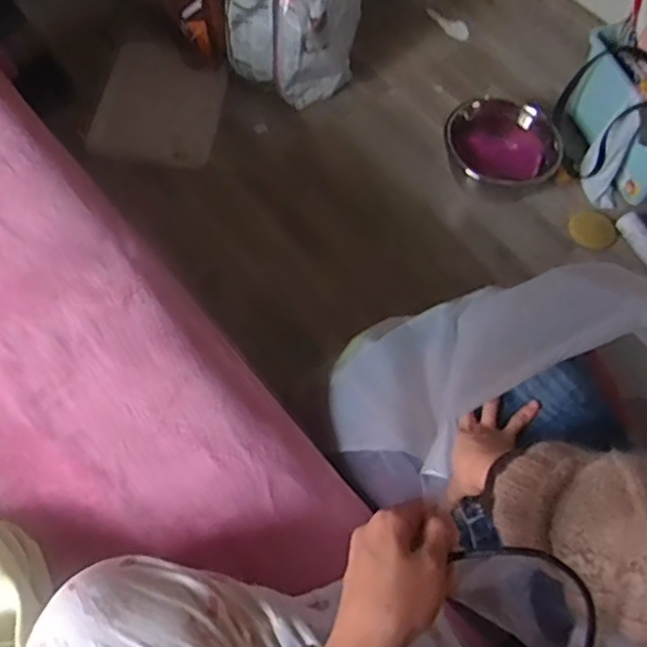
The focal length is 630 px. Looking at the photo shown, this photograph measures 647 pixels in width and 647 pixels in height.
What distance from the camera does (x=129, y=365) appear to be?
26.87 inches

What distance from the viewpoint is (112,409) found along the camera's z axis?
2.166ft

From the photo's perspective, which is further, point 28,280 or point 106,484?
point 28,280

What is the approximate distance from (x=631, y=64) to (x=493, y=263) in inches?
19.27

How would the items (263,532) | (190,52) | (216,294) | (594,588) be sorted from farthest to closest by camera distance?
(190,52) → (216,294) → (263,532) → (594,588)

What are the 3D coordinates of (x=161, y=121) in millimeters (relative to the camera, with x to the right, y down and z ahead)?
(-374, -465, 1438)

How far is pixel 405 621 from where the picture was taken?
0.354 metres

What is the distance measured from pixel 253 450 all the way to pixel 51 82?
1.196 metres

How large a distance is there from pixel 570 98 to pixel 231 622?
140.7cm

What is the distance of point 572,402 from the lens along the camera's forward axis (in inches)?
26.91

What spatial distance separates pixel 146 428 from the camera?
653 mm

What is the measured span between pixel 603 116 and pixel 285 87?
28.37 inches

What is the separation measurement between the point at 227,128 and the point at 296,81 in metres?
0.187

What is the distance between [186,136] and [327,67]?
35.1 centimetres

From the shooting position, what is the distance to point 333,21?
1318mm

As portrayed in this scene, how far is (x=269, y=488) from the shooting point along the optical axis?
64.2 centimetres

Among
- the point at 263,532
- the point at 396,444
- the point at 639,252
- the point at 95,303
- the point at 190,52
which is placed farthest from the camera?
the point at 190,52

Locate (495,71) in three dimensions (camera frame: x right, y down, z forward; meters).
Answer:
(0.440, -0.647, 1.600)

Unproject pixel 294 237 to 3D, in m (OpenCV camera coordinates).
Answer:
(-0.059, -0.175, 1.282)

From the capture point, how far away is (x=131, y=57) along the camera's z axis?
5.183 ft

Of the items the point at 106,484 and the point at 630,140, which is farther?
the point at 630,140

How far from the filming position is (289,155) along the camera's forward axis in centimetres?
138.6

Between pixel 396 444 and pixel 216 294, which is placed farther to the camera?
pixel 216 294
